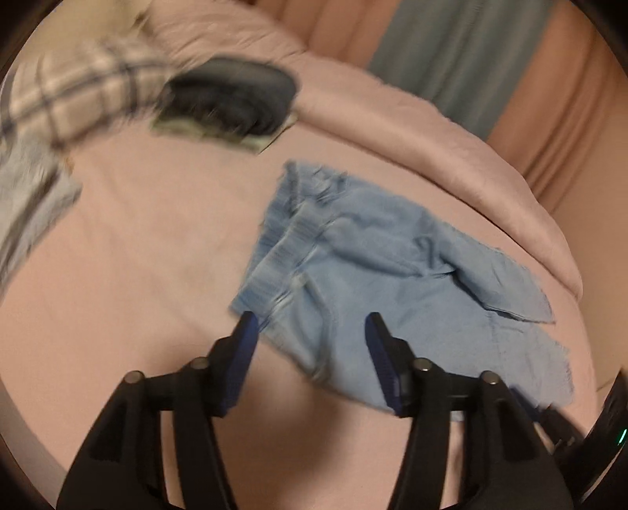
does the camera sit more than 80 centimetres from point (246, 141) no
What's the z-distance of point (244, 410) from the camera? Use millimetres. about 129 millimetres
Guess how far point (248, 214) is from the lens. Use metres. about 0.247 metres
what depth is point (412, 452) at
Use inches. about 1.6 inches
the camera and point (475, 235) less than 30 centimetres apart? no
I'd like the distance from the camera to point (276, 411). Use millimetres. about 135 millimetres
